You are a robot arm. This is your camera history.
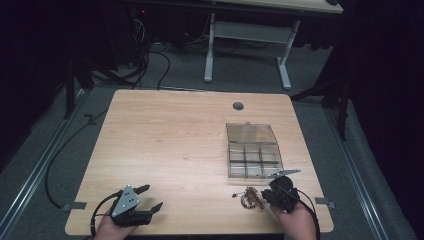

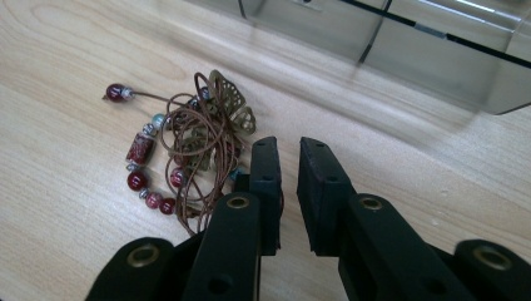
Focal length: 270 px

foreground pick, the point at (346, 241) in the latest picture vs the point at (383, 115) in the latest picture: The point at (346, 241) in the latest picture.
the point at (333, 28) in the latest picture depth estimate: 11.1 cm.
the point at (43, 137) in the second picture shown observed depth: 14.3 cm.
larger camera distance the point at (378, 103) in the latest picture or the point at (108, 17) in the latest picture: The point at (108, 17) in the latest picture.
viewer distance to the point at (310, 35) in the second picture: 13.2 cm.
